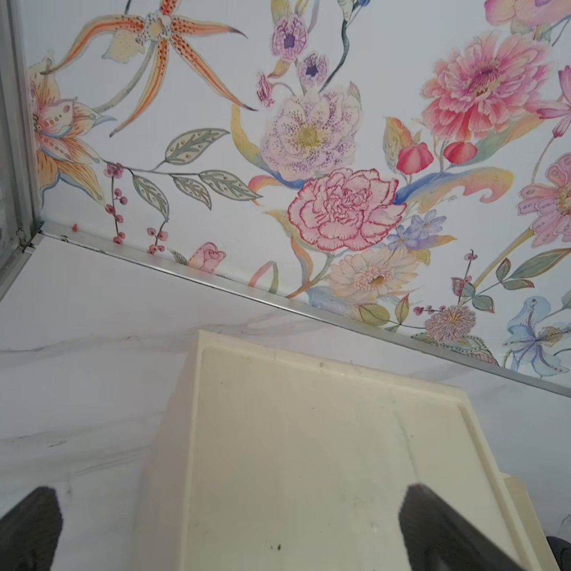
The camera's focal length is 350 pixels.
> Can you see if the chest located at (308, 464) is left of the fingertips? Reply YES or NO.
NO
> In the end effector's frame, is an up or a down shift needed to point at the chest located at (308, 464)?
Down.
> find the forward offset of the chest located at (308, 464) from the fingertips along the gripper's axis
6.5 cm forward.
